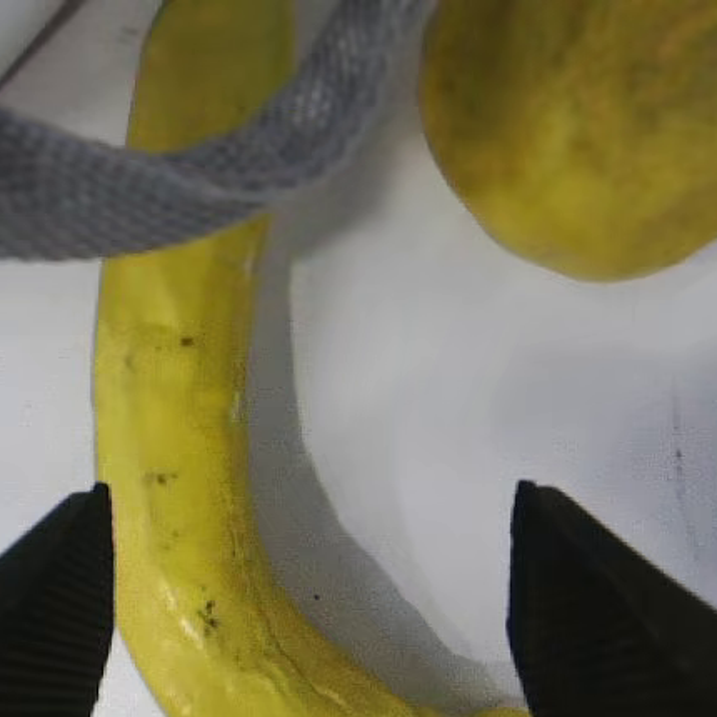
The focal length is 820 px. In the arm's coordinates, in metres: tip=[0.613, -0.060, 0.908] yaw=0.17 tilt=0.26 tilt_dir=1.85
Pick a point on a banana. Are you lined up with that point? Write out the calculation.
Banana: pixel (187, 484)
Going straight down, the gripper lands at: (310, 406)
Gap right in the picture: about -0.027 m
Gap up in the picture: about -0.010 m
Picture right, in the arm's axes = (cos(yaw), sin(yaw)) = (cos(0.17), sin(0.17)) = (0.986, 0.169)
Picture up, in the arm's axes = (-sin(yaw), cos(yaw)) = (-0.169, 0.986)
Move = gap right * picture right + gap up * picture up = -0.027 * (0.986, 0.169) + (-0.010) * (-0.169, 0.986) = (-0.025, -0.014) m
Goal = tip + move = (0.613, -0.060) + (-0.025, -0.014) = (0.588, -0.074) m
Length of the move = sqrt((-0.025)^2 + (-0.014)^2) = 0.029 m
Lined up (within 0.02 m)? 0.029 >= 0.02, so no
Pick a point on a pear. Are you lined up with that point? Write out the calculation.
Pear: pixel (612, 135)
Going straight down, the gripper lands at: (310, 406)
Gap right in the picture: about 0.053 m
Gap up in the picture: about 0.062 m
Picture right, in the arm's axes = (cos(yaw), sin(yaw)) = (cos(0.17), sin(0.17)) = (0.986, 0.169)
Picture up, in the arm's axes = (-sin(yaw), cos(yaw)) = (-0.169, 0.986)
Move = gap right * picture right + gap up * picture up = 0.053 * (0.986, 0.169) + 0.062 * (-0.169, 0.986) = (0.042, 0.070) m
Goal = tip + move = (0.613, -0.060) + (0.042, 0.070) = (0.655, 0.010) m
Length of the move = sqrt(0.042^2 + 0.070^2) = 0.082 m
Lined up (within 0.02 m)? 0.082 >= 0.02, so no
